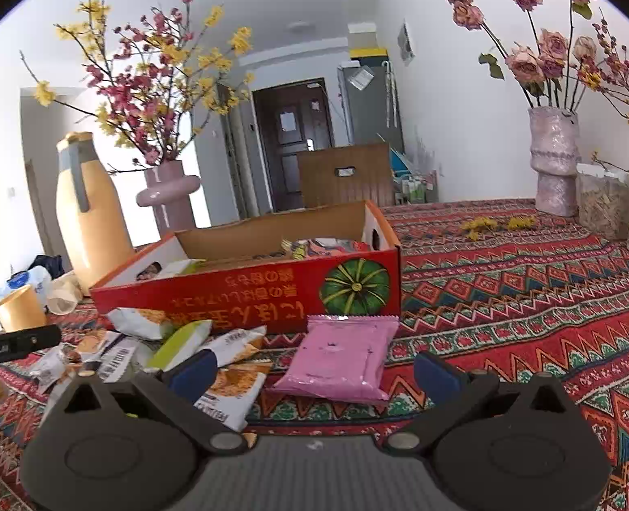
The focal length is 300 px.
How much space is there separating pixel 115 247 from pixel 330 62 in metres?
4.548

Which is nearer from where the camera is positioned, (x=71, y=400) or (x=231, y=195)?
(x=71, y=400)

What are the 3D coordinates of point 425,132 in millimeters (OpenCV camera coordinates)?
(804, -915, 1978)

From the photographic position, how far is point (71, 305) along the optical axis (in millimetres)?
403

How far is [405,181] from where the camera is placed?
188.8cm

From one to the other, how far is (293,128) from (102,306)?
4.626 meters

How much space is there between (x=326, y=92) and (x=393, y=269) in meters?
4.619

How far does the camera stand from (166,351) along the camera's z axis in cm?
19.6

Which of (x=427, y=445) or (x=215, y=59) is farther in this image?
(x=215, y=59)

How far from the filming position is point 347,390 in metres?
0.163

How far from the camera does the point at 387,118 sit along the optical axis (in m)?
2.758

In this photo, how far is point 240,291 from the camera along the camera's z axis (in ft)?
0.801

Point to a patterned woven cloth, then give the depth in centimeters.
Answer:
[518,281], 27.5 centimeters

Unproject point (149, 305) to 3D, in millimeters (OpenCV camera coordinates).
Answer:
(-159, 45, 255)

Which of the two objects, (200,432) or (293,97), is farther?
(293,97)

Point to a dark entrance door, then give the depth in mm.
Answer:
(293, 143), 4503 mm

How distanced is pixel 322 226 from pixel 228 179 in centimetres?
320.2

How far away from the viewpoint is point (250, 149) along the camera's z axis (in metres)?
4.000

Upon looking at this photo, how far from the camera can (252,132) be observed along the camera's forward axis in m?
4.147

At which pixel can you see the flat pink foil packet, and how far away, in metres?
(342,356), 0.190 metres
